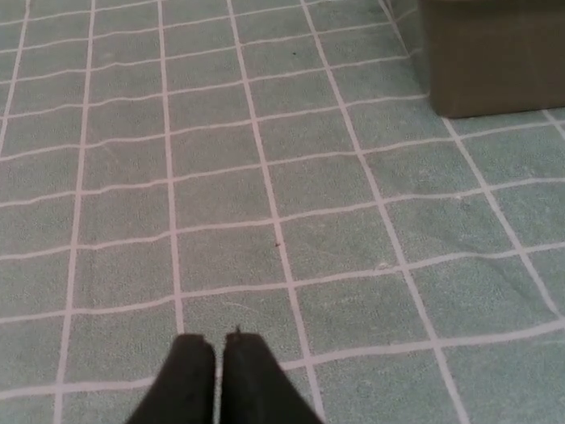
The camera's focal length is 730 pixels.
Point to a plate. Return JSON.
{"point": null}

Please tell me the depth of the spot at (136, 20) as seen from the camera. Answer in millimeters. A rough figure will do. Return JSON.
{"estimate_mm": 478}

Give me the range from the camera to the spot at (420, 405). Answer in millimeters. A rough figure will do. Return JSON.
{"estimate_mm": 262}

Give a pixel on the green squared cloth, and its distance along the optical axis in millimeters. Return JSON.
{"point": [85, 173], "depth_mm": 362}

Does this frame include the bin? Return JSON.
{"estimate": true}

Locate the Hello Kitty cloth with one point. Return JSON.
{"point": null}

